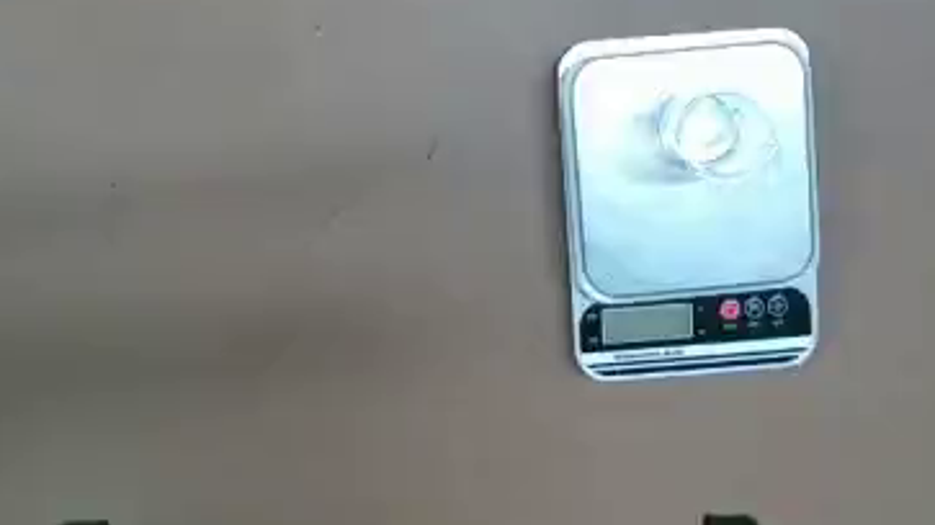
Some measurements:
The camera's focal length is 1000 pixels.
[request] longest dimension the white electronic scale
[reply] Approx. 20.6 cm.
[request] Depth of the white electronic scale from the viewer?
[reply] Approx. 57.7 cm.
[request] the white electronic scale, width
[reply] Approx. 14.7 cm.
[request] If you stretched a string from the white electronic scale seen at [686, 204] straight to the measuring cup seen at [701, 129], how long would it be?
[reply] Approx. 4.4 cm.
